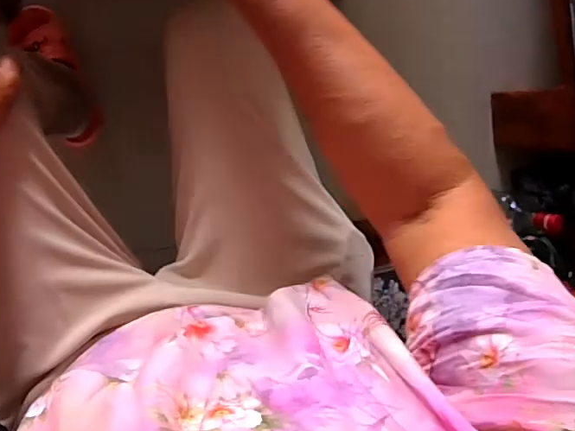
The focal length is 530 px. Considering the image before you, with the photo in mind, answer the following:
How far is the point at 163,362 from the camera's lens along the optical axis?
33.4 centimetres

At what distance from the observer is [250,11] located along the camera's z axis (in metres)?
0.335

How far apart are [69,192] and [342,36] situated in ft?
0.922

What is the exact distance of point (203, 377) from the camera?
1.147ft

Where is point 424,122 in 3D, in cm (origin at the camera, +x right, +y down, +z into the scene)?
(8.8, -5.8, 32.9)

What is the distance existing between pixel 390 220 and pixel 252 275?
0.168 m

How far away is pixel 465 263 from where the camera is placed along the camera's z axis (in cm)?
28.9

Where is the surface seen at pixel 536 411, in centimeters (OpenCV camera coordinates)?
(11.3, 9.4, 21.3)

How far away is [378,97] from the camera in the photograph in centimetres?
32.6

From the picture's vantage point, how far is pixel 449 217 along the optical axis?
319 mm

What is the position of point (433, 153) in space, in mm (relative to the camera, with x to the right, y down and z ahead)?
(93, -37, 328)

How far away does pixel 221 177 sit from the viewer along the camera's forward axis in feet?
1.530

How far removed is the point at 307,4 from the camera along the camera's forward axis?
33.4 centimetres

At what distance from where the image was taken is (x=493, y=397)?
0.770 feet
